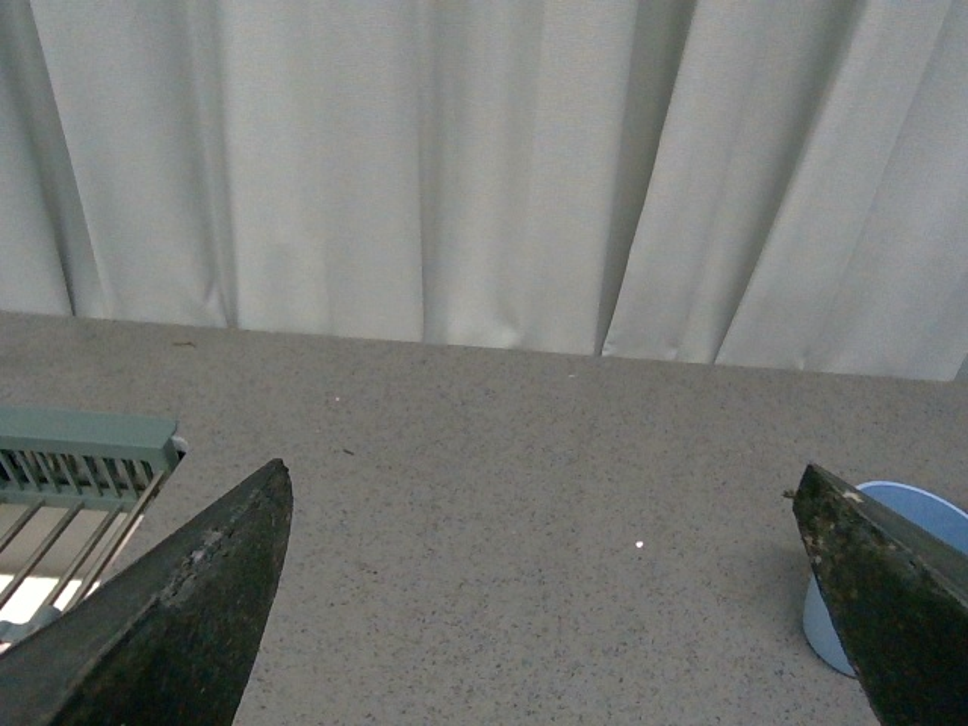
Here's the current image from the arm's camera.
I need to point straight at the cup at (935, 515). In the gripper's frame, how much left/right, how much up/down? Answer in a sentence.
To center the cup at (935, 515) on the tool axis, the gripper moves 0.281 m right and 0.201 m down.
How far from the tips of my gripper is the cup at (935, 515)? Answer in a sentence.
The Euclidean distance from the gripper fingertips to the cup at (935, 515) is 0.404 m.
